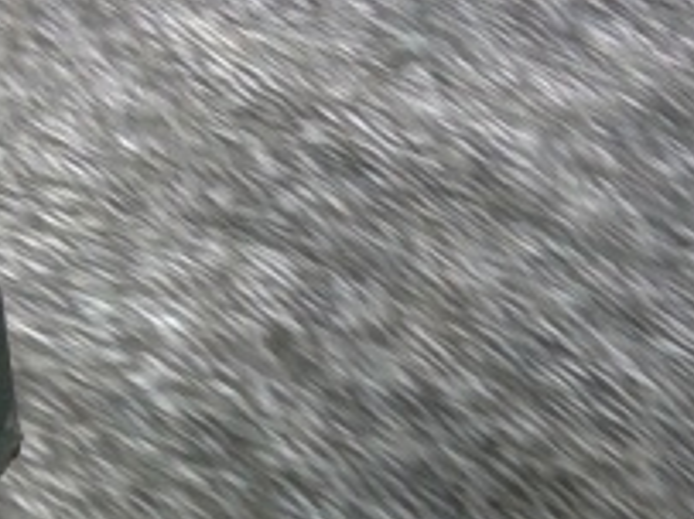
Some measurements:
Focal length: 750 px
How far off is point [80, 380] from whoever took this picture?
That's 0.144 metres.
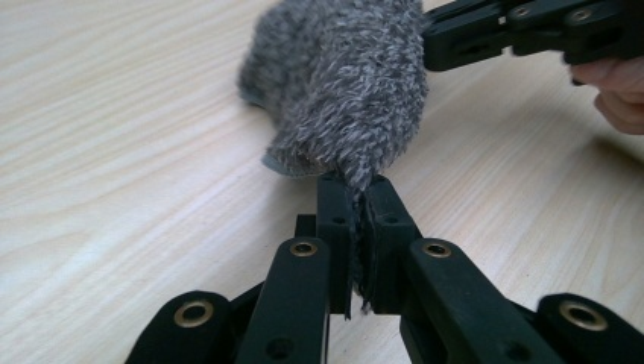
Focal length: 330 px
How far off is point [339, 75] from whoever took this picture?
That's 0.102 metres.
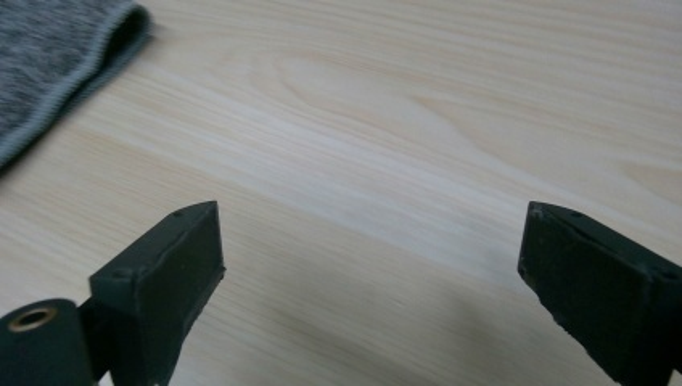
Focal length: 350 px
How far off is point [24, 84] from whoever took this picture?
That's 0.168 metres.
